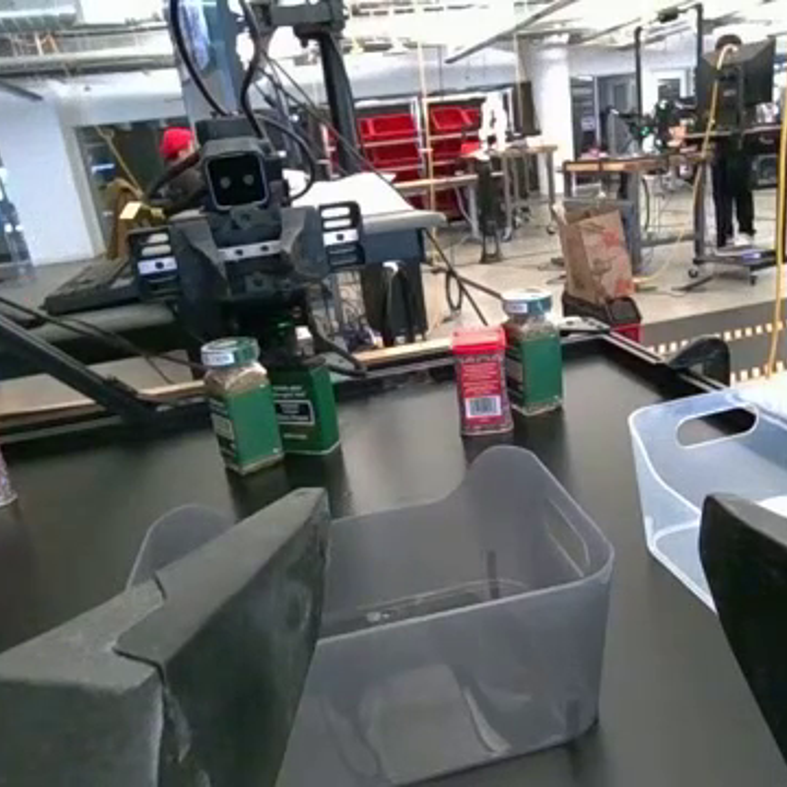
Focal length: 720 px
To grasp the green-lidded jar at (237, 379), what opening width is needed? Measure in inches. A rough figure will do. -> 2 inches.
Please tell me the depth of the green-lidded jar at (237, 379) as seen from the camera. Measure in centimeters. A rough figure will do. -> 58 centimeters.
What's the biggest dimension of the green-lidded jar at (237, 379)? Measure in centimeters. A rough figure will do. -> 12 centimeters.
